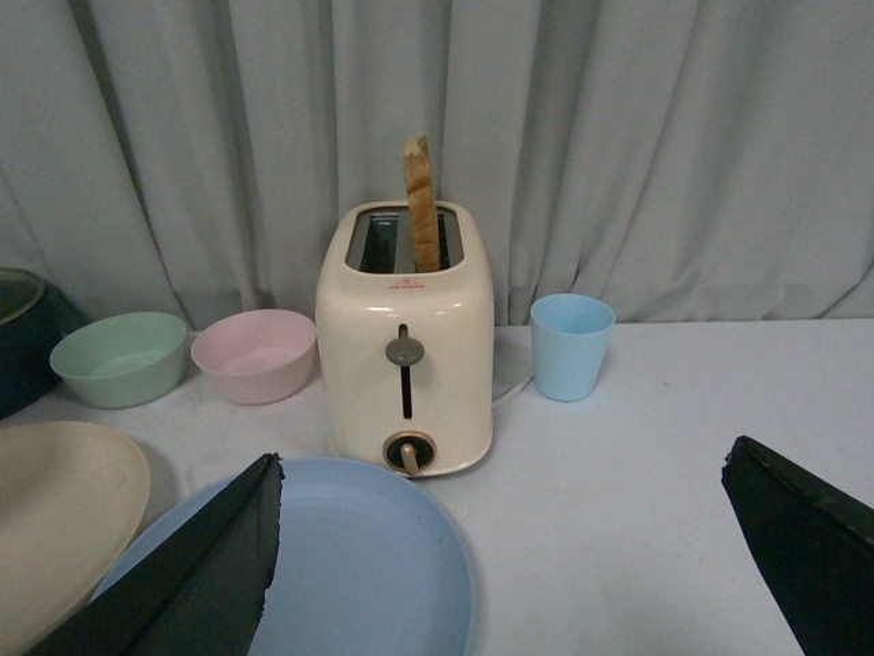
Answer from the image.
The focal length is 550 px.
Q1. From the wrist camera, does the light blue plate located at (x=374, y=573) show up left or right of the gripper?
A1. left

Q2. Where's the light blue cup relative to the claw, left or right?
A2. right

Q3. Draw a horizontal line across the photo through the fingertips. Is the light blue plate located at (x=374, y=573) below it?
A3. yes

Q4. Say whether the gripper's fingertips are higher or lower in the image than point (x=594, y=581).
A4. higher

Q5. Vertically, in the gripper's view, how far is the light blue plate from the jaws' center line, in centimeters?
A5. down: 25.0

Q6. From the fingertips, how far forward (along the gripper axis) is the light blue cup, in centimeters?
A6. 33.9

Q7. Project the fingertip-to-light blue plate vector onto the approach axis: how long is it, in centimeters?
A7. 15.7

